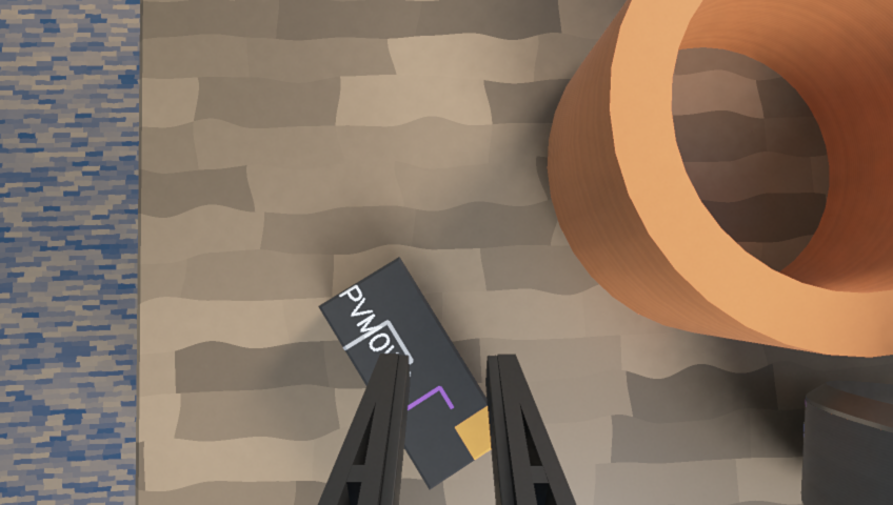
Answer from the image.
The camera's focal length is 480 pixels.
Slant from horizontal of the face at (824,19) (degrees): 90°
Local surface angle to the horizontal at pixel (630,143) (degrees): 0°
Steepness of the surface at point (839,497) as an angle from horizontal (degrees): 82°
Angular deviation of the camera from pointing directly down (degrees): 5°
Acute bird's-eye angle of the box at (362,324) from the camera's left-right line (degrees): 58°
